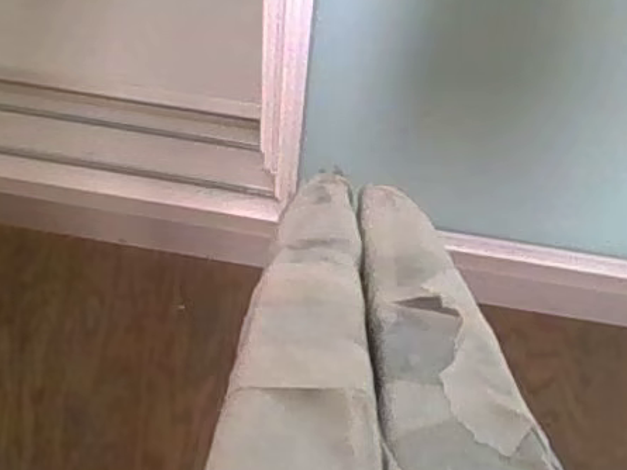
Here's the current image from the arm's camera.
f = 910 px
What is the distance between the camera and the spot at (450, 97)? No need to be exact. ~58 cm
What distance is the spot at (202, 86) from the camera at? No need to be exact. ~78 cm
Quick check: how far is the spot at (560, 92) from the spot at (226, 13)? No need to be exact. ~35 cm
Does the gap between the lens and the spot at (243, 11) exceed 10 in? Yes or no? yes
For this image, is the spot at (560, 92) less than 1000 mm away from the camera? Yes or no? yes
